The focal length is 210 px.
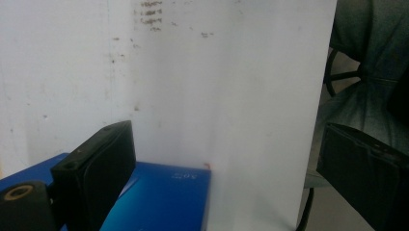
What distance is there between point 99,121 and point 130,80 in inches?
3.31

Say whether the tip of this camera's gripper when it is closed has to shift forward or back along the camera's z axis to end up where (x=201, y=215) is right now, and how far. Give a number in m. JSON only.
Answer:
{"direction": "forward", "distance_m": 0.107}

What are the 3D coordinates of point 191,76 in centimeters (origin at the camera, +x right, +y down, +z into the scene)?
(-1.9, -5.5, 29.5)

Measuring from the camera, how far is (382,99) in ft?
1.33

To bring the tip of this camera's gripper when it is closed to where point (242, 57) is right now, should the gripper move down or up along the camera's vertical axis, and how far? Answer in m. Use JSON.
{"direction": "up", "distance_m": 0.087}

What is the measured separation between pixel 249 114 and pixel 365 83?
0.33 metres

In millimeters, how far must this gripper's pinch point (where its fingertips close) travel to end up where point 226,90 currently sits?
187

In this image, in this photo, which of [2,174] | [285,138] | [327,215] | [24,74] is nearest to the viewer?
[285,138]

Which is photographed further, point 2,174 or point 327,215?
point 327,215

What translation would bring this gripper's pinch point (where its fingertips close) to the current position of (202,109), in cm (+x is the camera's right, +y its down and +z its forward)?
(-1.2, -1.7, 18.9)

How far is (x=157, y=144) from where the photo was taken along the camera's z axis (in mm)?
321

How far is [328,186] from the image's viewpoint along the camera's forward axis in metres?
0.46

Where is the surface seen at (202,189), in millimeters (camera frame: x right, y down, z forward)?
(-2, 95, 266)

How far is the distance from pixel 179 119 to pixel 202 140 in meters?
0.05

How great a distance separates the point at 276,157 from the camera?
306 millimetres

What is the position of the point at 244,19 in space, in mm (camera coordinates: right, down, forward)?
(52, -126, 274)

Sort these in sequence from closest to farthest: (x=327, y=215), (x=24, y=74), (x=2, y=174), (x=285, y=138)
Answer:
(x=285, y=138) → (x=24, y=74) → (x=2, y=174) → (x=327, y=215)

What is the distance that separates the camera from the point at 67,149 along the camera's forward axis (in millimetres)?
339

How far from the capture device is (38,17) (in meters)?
0.30

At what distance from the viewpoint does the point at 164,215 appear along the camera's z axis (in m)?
0.21

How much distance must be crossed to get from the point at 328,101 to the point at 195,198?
401mm

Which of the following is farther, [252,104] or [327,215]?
[327,215]

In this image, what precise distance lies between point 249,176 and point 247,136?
0.06 meters

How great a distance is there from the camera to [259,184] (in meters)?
0.32

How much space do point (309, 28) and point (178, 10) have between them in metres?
0.17

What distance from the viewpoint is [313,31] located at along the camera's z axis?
0.27 m

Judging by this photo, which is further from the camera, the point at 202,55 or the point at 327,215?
the point at 327,215
